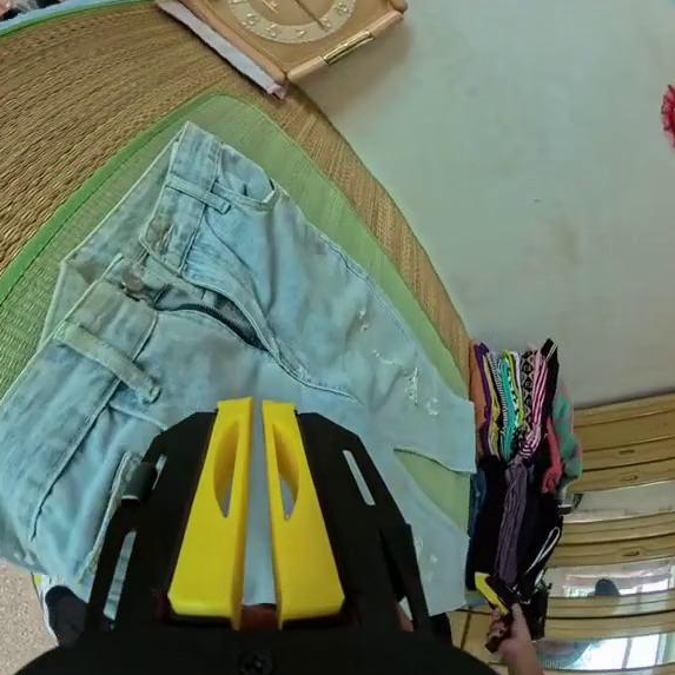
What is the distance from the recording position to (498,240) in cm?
124.0

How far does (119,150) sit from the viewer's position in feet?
1.12

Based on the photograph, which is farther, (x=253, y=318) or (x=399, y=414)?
(x=399, y=414)

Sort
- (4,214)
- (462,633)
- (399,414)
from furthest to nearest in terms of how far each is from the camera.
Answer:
1. (462,633)
2. (399,414)
3. (4,214)

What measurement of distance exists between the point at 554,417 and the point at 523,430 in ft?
1.60

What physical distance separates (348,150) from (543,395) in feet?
3.94

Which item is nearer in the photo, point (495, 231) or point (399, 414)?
point (399, 414)

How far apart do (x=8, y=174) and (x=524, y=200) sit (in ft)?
4.44

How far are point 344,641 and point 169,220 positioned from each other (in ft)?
1.39

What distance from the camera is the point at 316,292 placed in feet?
1.85

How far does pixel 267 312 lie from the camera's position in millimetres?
433

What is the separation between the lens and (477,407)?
136.5cm

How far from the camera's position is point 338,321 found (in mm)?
604

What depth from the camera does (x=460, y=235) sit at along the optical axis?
1.26 meters

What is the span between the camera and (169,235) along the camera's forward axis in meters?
0.35

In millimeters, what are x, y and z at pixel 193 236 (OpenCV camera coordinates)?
(-167, -130, 377)

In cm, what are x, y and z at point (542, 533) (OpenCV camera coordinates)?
(109.9, 88.1, 134.1)

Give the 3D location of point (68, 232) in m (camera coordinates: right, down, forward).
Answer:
(-0.257, -0.124, 0.259)

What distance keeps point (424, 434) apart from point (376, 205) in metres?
0.69

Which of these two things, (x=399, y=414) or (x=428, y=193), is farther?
(x=428, y=193)

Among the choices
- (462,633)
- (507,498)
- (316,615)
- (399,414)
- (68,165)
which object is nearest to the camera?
(316,615)

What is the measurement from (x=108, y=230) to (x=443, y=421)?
982mm

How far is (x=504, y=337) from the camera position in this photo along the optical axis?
1.64 meters
